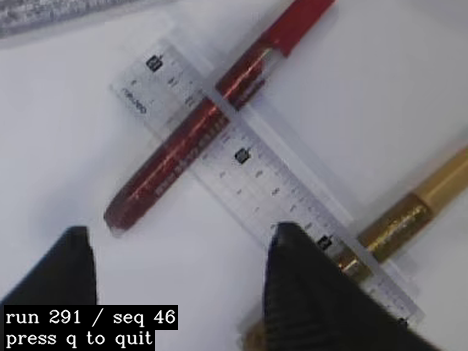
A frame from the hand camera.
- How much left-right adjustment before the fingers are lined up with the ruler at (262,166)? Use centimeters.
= 3.6 to the right
